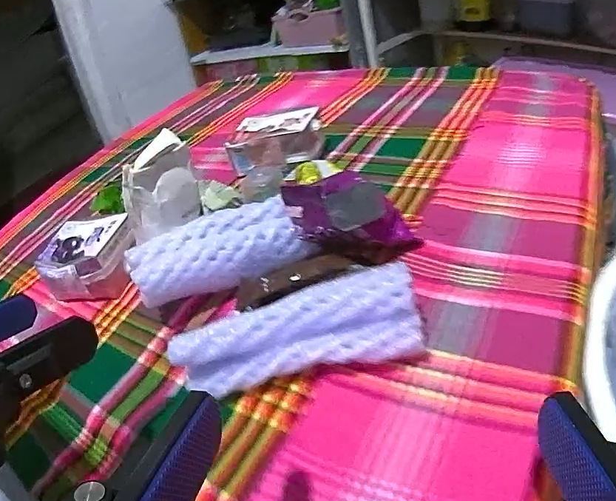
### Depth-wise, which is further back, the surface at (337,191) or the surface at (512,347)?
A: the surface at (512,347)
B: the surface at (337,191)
B

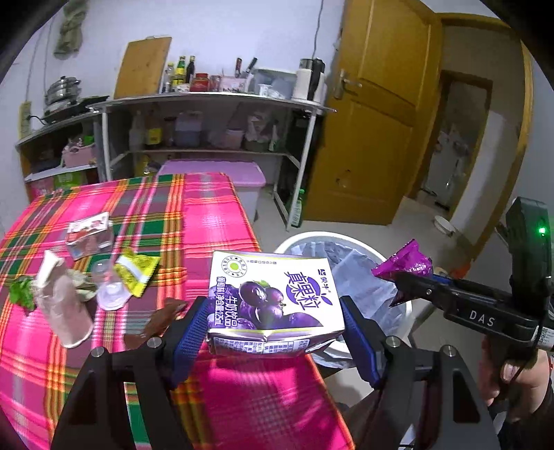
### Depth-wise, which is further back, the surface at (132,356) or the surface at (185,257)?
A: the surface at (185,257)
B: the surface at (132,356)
A

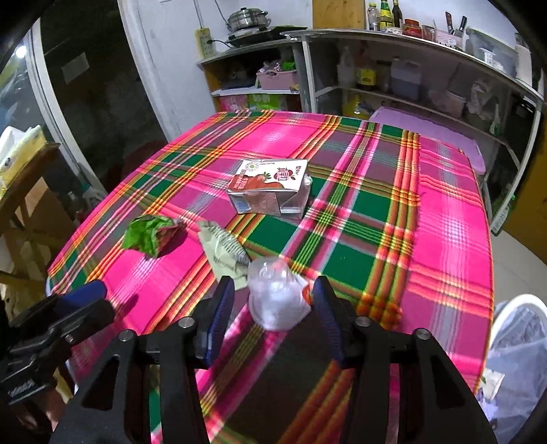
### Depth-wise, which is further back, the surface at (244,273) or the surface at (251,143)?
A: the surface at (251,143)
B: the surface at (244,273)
A

